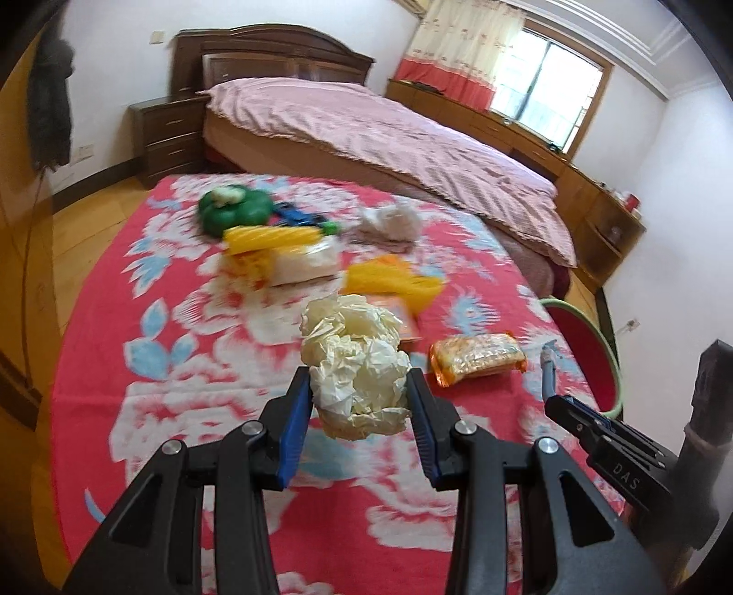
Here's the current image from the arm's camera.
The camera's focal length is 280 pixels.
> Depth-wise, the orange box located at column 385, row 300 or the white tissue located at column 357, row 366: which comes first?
The white tissue
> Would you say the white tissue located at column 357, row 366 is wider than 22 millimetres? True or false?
True
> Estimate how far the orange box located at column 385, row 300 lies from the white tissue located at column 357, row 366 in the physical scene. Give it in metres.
~0.101 metres
